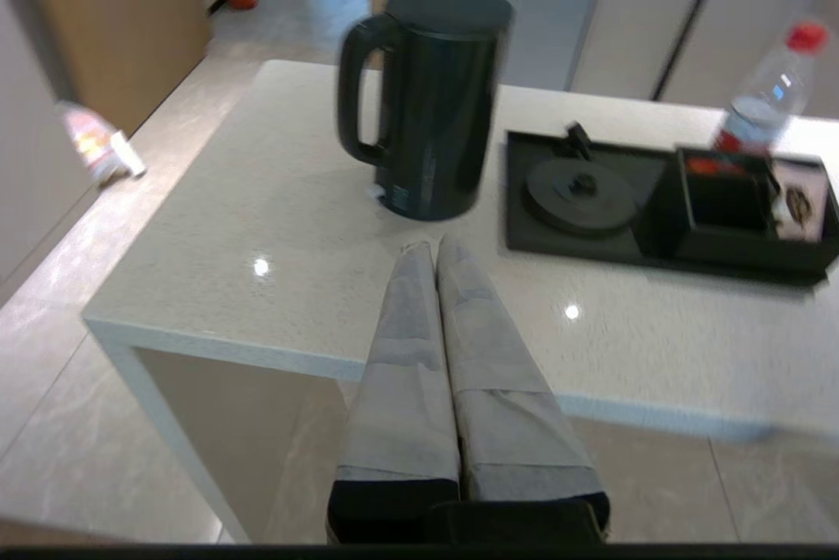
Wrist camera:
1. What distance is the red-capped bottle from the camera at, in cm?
roughly 56.3 cm
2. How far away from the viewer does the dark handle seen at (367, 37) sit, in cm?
roughly 45.9 cm
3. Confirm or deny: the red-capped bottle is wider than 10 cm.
no
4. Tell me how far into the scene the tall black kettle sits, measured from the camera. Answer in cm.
roughly 46.2 cm
